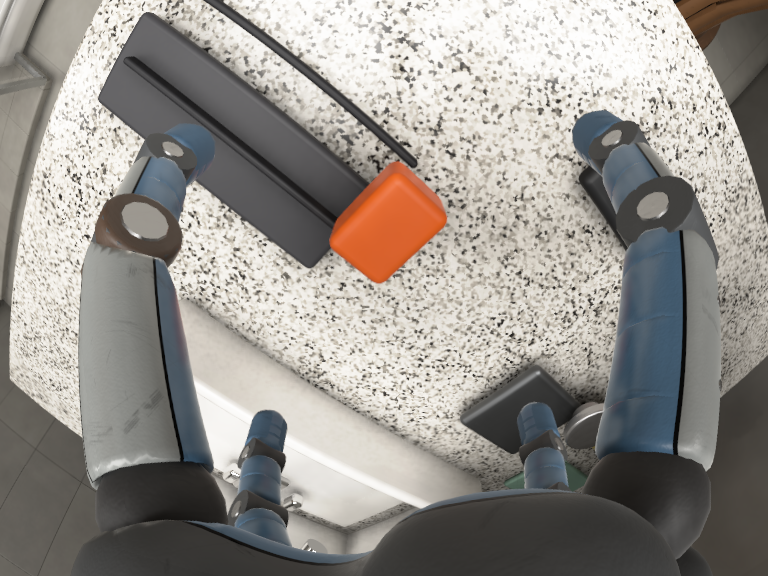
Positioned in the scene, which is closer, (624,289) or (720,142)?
(624,289)

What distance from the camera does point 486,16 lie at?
0.261 meters

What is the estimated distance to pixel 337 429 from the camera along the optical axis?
0.446 m

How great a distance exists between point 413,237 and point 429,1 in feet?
0.661

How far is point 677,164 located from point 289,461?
659 mm

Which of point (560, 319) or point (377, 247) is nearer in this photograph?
point (377, 247)

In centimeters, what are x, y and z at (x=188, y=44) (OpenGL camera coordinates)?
(-16.3, 20.3, -25.0)

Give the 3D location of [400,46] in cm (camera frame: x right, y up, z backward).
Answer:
(1.4, 20.0, -27.8)

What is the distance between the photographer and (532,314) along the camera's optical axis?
1.359 ft

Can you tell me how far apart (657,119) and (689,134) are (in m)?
0.049

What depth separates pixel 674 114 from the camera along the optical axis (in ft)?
0.942

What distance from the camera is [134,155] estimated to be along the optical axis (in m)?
0.323

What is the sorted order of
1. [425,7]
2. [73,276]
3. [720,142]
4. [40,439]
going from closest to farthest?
1. [425,7]
2. [720,142]
3. [73,276]
4. [40,439]

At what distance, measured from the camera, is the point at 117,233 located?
0.068 metres

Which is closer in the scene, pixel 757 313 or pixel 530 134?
pixel 530 134

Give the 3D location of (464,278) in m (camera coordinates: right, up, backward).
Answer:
(0.083, 0.010, -0.392)

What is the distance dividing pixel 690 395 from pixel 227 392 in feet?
1.293

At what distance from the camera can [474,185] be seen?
1.119 ft

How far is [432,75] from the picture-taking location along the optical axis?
29.1 centimetres

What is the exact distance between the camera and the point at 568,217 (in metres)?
0.353

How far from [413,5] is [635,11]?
0.211 m

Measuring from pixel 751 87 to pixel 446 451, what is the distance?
1.764 meters

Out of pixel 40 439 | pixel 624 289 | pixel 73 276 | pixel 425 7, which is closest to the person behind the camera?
pixel 624 289
